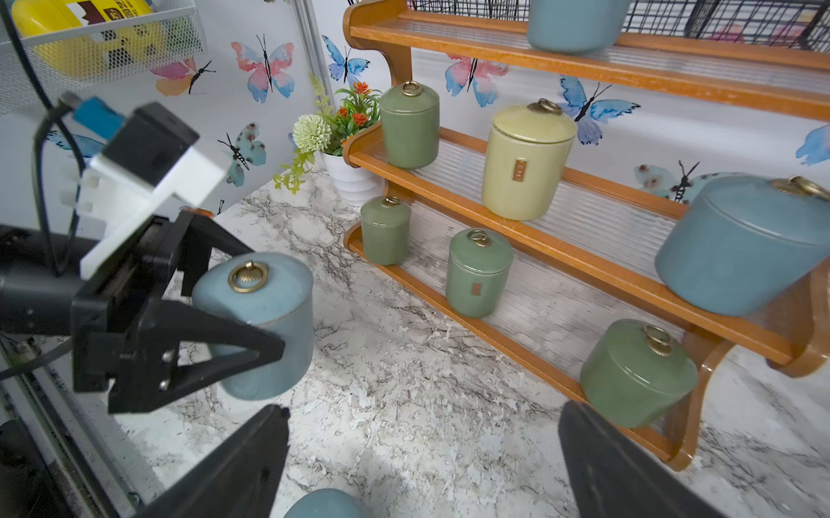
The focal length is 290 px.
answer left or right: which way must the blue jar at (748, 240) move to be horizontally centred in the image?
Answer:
left
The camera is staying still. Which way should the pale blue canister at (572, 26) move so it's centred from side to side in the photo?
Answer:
left
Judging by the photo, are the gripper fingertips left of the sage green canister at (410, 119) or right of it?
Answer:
right
